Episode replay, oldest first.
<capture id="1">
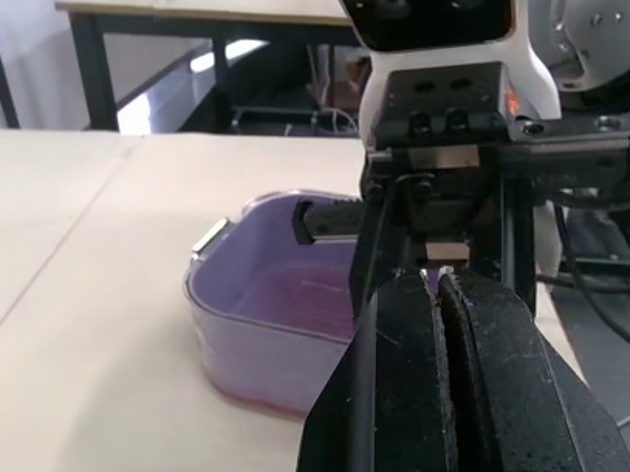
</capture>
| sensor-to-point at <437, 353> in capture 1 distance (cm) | 6.8 |
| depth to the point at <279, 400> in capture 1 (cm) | 34.7 |
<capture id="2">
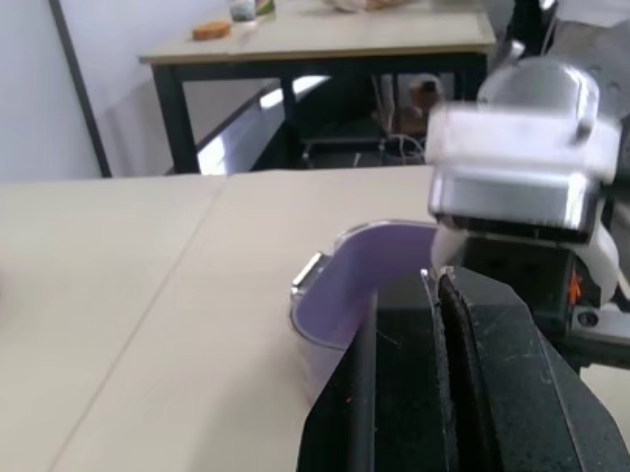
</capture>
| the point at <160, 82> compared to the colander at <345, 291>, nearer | colander at <345, 291> |
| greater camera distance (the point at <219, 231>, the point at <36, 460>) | point at <219, 231> |
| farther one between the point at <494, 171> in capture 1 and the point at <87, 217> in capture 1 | point at <87, 217> in capture 1 |
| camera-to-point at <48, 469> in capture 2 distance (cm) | 37.3 |
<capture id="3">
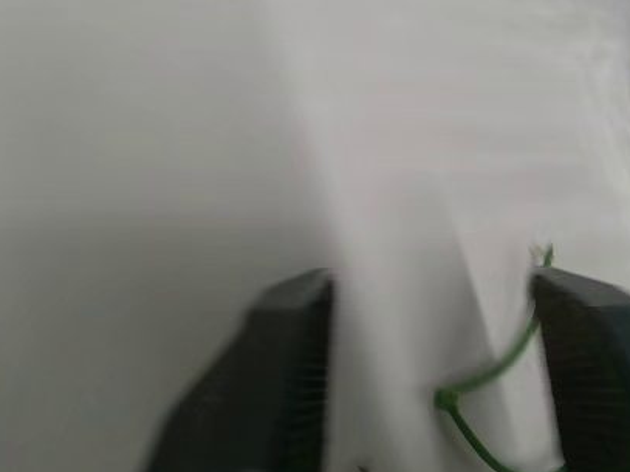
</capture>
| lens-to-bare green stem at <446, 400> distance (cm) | 10.8 |
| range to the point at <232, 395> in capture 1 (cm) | 35.8 |
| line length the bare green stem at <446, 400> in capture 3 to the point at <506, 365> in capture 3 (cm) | 1.9 |
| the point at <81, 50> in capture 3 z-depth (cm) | 10.0 |
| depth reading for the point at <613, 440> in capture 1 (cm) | 5.8 |
